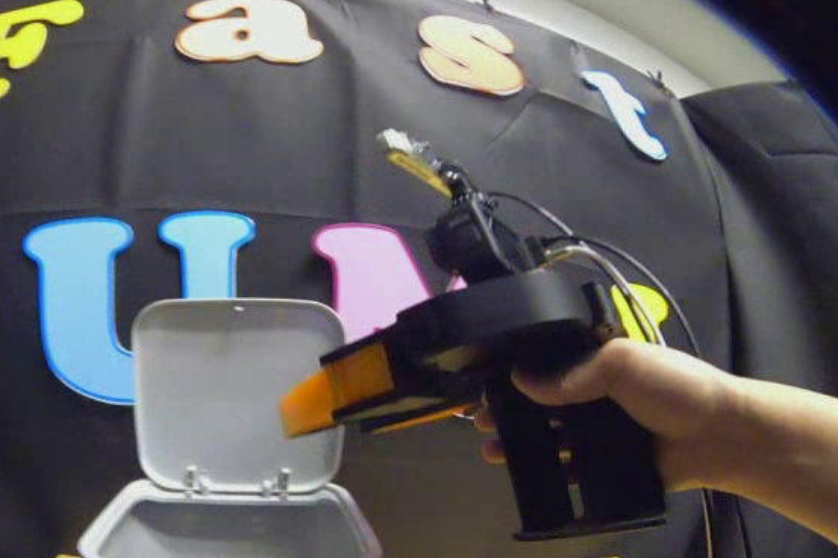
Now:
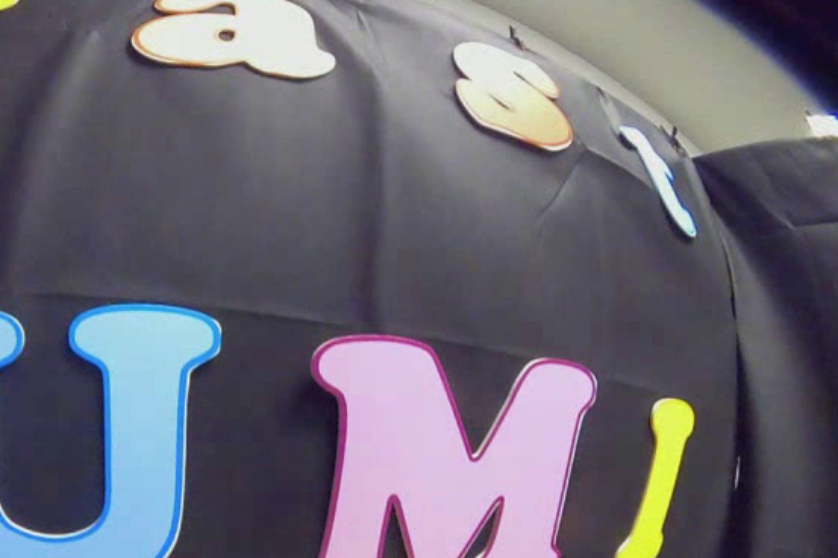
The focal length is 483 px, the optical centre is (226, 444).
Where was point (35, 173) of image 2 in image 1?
[127, 136]
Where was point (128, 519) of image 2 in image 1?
hidden
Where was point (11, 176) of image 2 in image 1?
[111, 139]
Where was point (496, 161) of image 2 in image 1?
[452, 106]
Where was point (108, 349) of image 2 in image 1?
[183, 238]
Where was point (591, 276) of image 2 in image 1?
[539, 182]
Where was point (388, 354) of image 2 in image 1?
[364, 235]
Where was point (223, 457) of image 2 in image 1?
hidden
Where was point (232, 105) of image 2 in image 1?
[251, 83]
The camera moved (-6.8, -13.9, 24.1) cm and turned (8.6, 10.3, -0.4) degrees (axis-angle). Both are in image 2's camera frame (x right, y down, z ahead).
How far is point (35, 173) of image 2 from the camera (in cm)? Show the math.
In image 1: (127, 136)
Lens distortion: too large to triangulate
Depth ≈ 36.3 cm
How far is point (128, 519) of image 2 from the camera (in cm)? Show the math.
In image 1: hidden, so can't triangulate
Depth ≈ 42.9 cm
